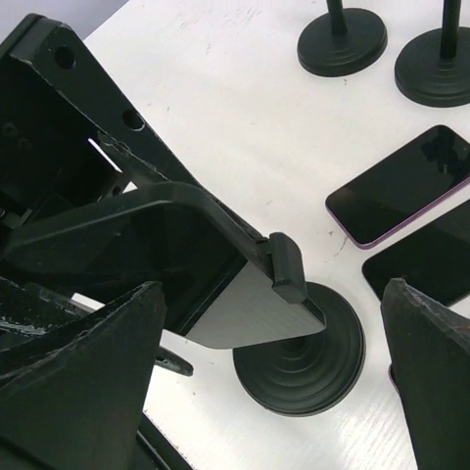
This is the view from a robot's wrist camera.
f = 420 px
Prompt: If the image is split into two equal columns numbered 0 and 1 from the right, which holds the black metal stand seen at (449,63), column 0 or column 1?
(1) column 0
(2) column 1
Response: 1

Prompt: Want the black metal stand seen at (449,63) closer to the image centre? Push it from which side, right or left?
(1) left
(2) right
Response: 2

